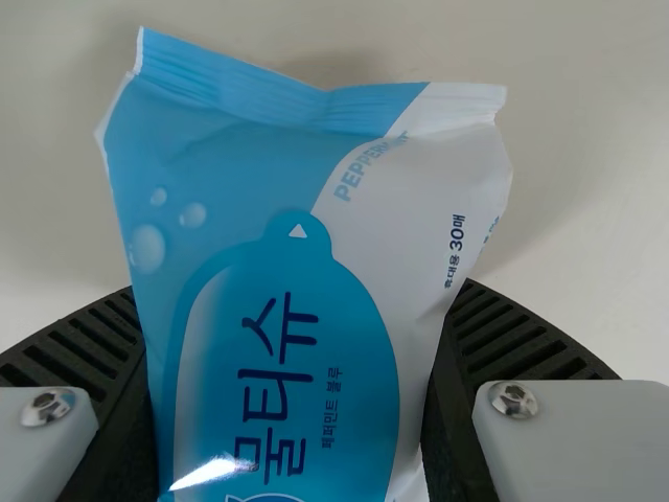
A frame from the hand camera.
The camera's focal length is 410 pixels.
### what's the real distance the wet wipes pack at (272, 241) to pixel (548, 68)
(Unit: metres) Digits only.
0.101

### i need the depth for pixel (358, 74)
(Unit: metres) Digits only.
0.120

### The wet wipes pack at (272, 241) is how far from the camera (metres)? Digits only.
0.072

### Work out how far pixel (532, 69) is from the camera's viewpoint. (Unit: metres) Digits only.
0.119

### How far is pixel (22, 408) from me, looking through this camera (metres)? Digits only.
0.061

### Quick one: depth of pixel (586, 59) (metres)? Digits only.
0.119

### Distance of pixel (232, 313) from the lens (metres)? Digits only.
0.072

